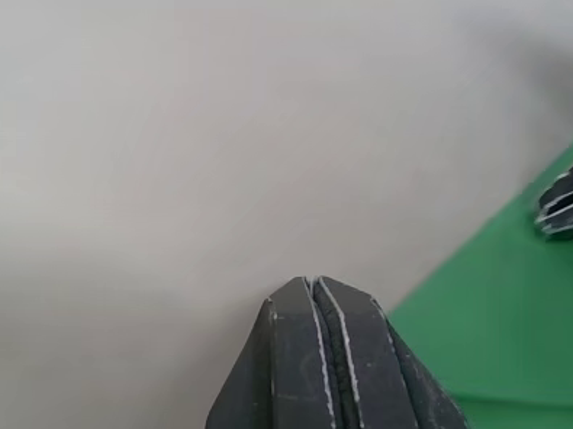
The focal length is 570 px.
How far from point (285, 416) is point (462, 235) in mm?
71

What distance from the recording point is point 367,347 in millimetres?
69

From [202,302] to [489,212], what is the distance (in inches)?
2.52

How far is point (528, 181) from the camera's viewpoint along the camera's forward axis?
0.422 ft

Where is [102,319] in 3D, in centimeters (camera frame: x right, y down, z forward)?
(-3.2, 1.8, 9.6)

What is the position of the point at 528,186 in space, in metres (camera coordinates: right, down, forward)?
(0.053, -0.006, 0.128)

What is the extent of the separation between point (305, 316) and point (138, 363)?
3.4 centimetres

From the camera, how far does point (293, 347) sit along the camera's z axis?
0.07m

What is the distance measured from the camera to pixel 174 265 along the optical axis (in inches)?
4.10

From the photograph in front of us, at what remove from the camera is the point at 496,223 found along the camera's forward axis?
121 mm

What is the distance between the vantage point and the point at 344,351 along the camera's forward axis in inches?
2.71

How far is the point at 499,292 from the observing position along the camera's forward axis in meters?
0.11

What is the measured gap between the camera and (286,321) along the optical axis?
0.07m

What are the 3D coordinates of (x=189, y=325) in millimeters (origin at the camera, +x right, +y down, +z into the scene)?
(-17, 19, 97)

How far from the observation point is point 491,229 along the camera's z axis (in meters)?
0.12

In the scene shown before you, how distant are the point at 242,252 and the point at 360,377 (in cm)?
4.8
